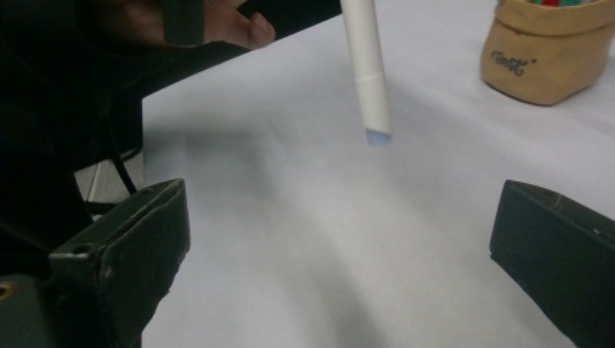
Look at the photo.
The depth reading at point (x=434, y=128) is 264 mm.
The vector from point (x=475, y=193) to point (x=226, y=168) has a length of 208 mm.
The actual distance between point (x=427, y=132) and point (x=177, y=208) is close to 229 mm.
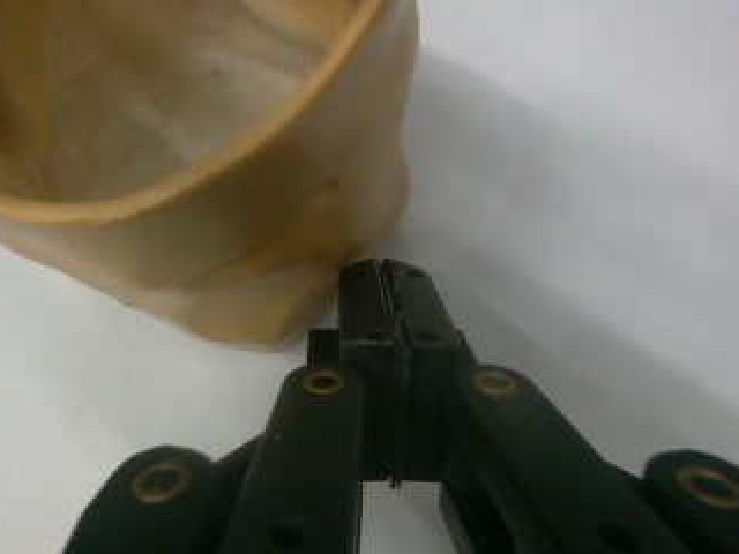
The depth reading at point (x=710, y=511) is 55 mm.
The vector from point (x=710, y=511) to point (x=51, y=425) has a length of 123 mm.
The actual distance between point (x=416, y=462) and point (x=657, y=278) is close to 75 mm.
